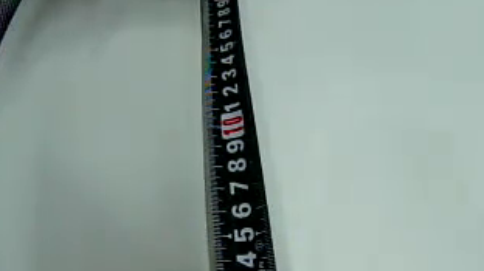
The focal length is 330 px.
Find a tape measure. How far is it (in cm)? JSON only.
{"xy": [242, 254], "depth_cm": 11.8}
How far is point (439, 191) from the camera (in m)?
0.14
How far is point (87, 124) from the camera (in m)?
0.16
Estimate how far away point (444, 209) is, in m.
0.14
